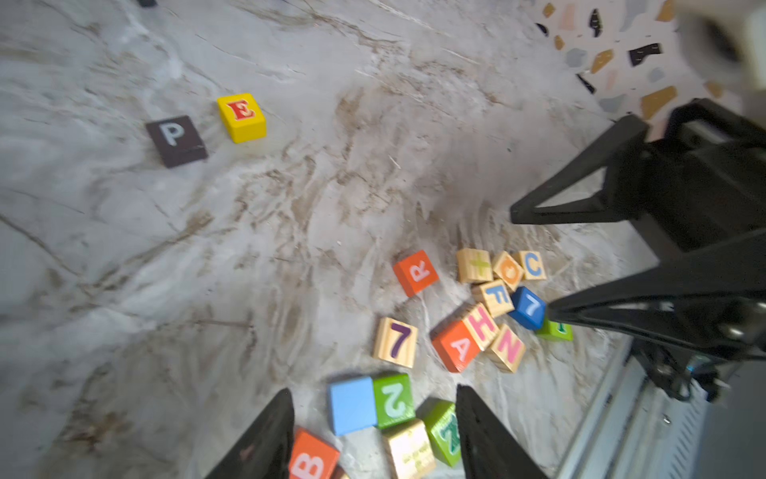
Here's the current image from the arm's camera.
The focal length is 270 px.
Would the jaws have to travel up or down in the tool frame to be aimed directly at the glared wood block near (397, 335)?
down
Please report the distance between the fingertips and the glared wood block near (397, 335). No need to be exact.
0.12 m
